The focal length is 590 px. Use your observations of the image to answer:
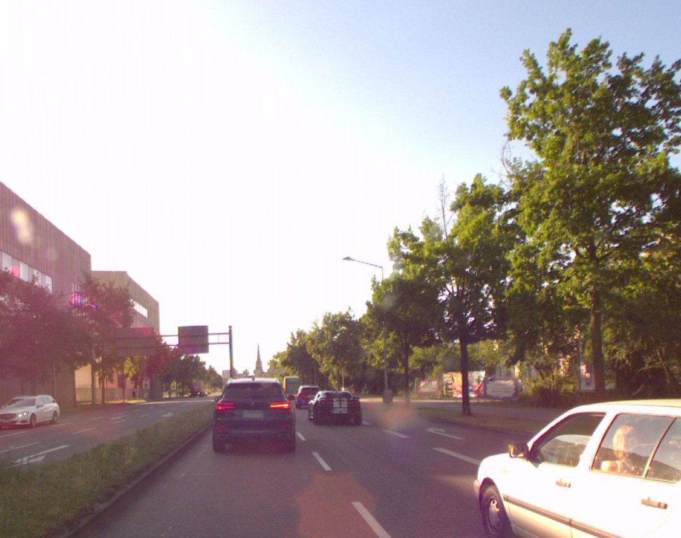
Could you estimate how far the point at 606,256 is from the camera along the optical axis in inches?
647

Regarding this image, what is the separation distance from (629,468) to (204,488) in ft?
20.0

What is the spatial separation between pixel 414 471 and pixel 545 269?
30.7 feet

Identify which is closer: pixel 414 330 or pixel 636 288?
pixel 636 288

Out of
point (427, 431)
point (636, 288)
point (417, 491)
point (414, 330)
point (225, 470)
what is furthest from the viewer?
point (414, 330)

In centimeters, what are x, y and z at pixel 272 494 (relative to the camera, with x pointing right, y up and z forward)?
(-97, -313, 784)

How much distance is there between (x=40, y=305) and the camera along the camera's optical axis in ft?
132

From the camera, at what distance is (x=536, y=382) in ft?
124

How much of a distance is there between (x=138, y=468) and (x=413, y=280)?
63.3ft

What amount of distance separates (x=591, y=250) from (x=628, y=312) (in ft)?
29.7

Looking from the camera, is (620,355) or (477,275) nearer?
(477,275)

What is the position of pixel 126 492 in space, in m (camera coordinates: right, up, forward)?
(-2.81, -2.86, 7.00)

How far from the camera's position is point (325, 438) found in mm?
16616

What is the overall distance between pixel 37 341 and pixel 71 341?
316cm

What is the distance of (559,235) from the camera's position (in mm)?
15462

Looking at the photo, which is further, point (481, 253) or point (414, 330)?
point (414, 330)

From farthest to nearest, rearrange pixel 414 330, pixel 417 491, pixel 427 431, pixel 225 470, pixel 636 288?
pixel 414 330, pixel 427 431, pixel 636 288, pixel 225 470, pixel 417 491

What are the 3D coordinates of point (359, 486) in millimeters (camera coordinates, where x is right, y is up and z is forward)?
(265, -3200, 8472)

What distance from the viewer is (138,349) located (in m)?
59.2

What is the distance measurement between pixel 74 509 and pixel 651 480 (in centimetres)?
509

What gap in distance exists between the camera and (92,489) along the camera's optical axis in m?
6.50

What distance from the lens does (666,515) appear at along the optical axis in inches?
133

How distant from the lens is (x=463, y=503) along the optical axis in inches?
292
